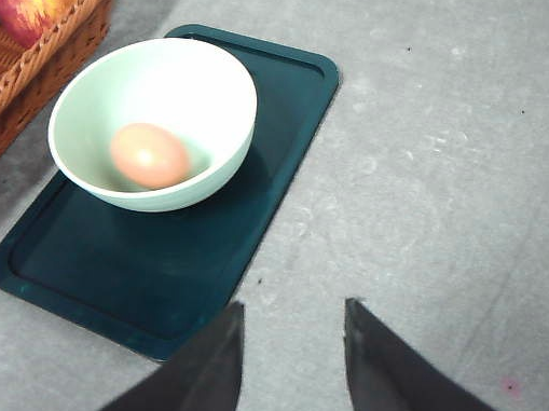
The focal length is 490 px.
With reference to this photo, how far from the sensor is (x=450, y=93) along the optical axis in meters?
0.384

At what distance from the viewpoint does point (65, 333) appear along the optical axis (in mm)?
313

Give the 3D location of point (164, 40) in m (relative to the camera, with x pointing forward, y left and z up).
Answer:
(0.348, 0.078, 0.117)

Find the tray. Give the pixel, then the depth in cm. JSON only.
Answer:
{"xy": [209, 255], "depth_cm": 32.8}

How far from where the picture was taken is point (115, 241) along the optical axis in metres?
0.341

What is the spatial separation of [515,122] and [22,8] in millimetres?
387

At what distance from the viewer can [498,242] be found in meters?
0.316

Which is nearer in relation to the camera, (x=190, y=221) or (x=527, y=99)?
(x=190, y=221)

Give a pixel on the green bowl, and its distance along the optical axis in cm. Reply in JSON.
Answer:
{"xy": [160, 104], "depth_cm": 36.6}

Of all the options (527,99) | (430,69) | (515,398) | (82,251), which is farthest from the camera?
(430,69)

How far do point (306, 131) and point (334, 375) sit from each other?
17.8 centimetres

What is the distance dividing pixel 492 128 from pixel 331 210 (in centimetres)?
14.0

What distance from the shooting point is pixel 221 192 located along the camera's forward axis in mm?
353

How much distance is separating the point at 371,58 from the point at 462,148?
4.49 inches

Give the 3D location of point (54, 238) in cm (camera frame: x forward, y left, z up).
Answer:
(34.7, 15.2, -2.3)

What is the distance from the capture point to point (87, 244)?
1.122 ft

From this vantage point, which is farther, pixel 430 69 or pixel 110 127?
pixel 430 69

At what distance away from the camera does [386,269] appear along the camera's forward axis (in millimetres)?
315

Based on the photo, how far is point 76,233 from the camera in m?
0.347
